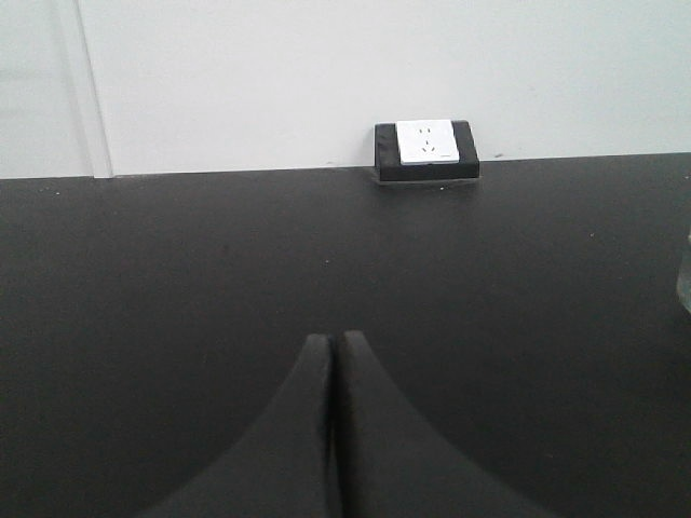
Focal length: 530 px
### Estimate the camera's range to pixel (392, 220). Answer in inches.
About 25.4 in from the camera.

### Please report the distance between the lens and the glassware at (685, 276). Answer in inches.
I'd say 18.2 in.

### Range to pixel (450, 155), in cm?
Roughly 77.8 cm from the viewpoint.

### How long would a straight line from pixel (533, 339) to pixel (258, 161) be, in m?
The distance is about 0.559 m.

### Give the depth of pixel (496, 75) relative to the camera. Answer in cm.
Looks like 81.3 cm.

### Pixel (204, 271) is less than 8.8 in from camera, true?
No

